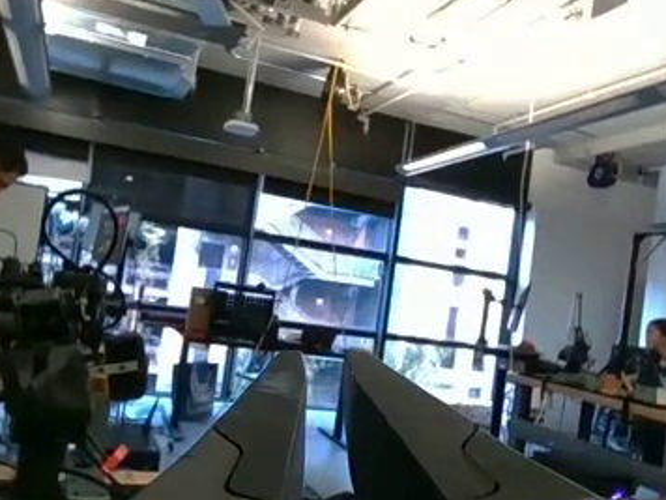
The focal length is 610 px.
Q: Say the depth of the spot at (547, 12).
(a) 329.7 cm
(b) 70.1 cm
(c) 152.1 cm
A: a
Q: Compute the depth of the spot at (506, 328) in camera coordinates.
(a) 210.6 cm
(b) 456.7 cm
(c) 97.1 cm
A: b
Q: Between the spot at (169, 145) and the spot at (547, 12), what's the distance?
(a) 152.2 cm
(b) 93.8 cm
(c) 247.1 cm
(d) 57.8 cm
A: c
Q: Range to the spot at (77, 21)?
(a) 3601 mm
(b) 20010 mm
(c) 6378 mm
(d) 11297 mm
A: a
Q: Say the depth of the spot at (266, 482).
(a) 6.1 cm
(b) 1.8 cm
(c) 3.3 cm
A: a
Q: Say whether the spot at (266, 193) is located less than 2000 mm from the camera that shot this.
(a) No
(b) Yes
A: a
